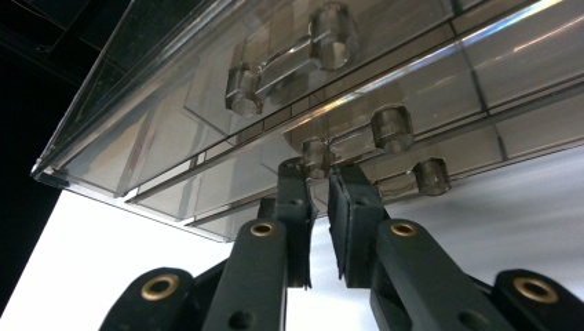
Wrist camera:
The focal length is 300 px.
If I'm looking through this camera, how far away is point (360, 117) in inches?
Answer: 3.4 inches
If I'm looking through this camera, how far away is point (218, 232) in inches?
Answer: 6.6 inches
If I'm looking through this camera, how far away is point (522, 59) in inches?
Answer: 2.8 inches
